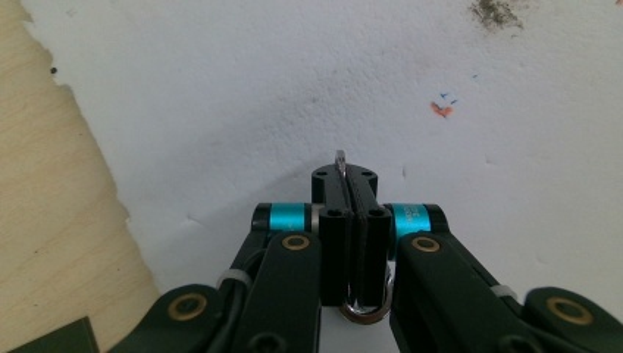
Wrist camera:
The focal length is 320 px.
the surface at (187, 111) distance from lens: 13.5 cm
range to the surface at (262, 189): 13.1 cm
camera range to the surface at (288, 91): 13.6 cm
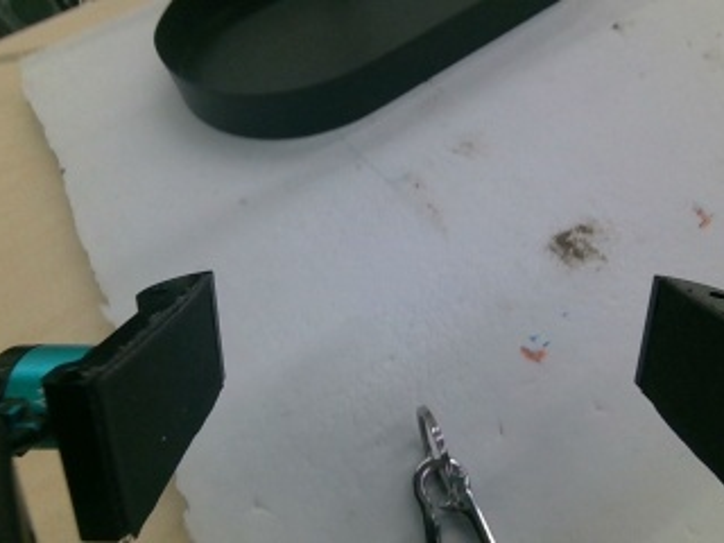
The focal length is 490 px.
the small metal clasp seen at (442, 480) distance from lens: 16.2 cm
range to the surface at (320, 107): 25.0 cm
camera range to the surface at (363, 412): 18.1 cm
